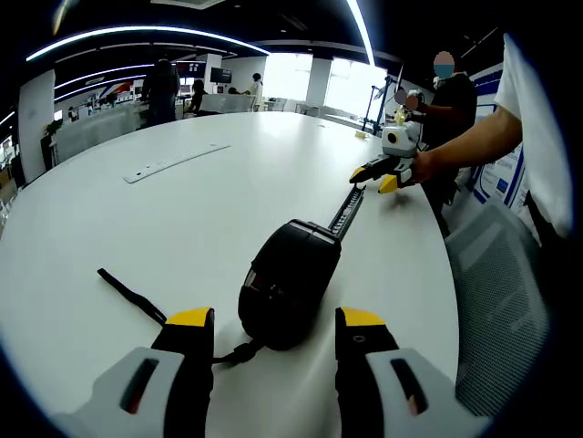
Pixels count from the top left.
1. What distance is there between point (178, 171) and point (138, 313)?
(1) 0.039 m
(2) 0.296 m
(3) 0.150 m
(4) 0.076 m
(2) 0.296 m
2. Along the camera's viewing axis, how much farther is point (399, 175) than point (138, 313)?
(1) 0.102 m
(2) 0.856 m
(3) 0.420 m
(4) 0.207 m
(4) 0.207 m
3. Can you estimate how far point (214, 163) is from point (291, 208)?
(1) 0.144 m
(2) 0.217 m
(2) 0.217 m
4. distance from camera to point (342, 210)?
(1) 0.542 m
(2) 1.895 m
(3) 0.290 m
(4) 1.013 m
(3) 0.290 m
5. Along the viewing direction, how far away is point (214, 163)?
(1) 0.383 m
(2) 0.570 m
(1) 0.383 m
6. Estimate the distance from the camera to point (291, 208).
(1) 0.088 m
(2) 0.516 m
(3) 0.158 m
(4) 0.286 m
(4) 0.286 m
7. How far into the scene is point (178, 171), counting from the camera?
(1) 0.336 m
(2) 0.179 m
(1) 0.336 m
